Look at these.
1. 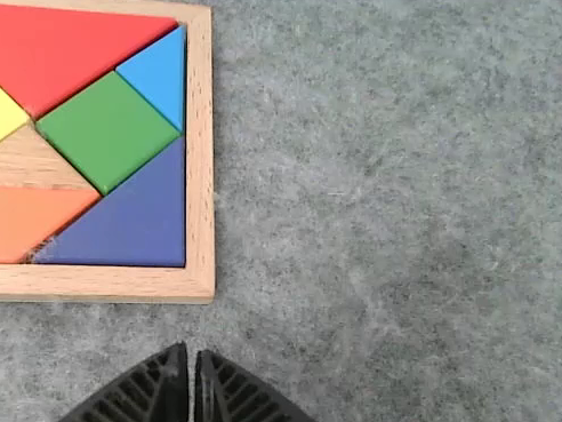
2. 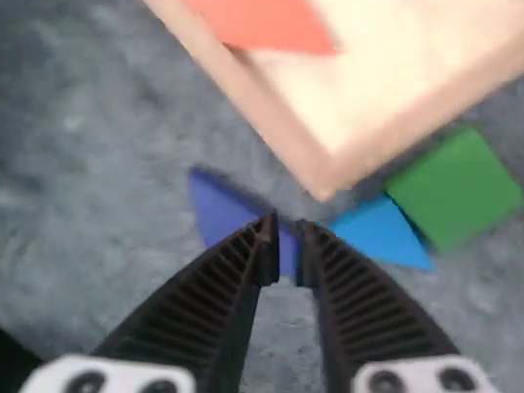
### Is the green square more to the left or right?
right

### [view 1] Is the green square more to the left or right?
left

